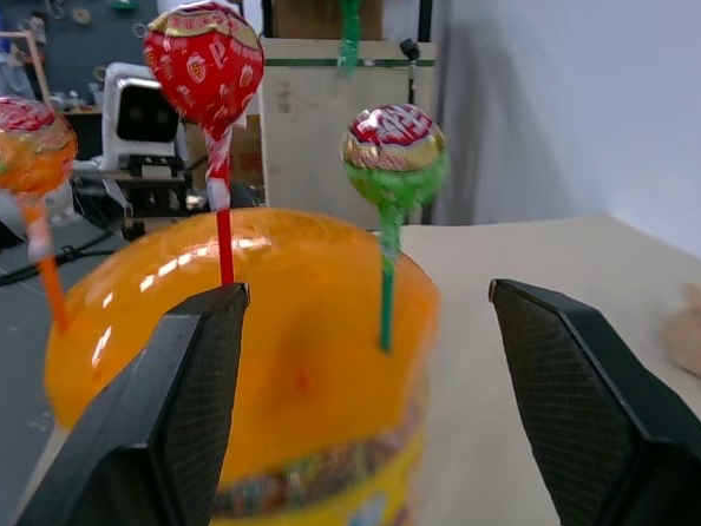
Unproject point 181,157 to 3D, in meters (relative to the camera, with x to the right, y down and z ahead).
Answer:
(-0.114, -0.071, 0.312)

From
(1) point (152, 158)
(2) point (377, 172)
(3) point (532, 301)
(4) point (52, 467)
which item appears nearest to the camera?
(4) point (52, 467)

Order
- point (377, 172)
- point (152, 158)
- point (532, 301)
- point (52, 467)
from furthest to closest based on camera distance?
point (152, 158) → point (377, 172) → point (532, 301) → point (52, 467)

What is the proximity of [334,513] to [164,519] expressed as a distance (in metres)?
0.103

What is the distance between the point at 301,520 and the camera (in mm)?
149

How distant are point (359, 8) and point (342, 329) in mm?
1254

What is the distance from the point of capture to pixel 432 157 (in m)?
0.126

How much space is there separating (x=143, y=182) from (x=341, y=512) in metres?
0.242

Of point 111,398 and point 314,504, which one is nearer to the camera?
point 111,398

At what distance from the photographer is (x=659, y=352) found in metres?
0.457

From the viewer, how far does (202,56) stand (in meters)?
0.113

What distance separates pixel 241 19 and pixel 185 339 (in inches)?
3.48

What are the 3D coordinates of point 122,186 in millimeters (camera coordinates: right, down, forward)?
(-145, -48, 293)

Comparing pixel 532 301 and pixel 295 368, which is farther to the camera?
pixel 295 368

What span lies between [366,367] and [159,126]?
25.7cm

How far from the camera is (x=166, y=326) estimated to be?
0.075m

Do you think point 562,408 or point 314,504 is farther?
point 314,504

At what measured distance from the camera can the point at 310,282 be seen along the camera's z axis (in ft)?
0.521

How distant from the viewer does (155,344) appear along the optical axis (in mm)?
70

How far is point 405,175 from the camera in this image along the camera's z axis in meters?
0.125

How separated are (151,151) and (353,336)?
22.8cm

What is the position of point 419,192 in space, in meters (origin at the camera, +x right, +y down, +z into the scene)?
(0.019, -0.019, 0.129)

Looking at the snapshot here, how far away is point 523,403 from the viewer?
8.9 cm
